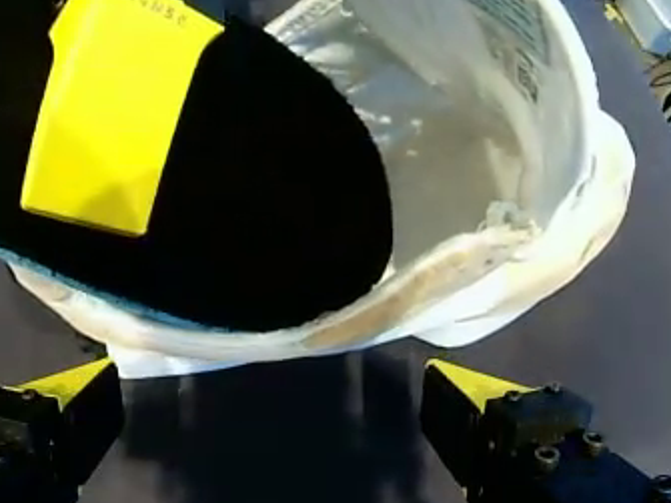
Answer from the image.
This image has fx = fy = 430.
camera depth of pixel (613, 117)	11in
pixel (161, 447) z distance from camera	7in
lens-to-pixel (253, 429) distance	7in
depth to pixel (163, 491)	6in
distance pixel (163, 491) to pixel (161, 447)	1in
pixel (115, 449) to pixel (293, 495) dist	3in
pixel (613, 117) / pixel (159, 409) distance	14in
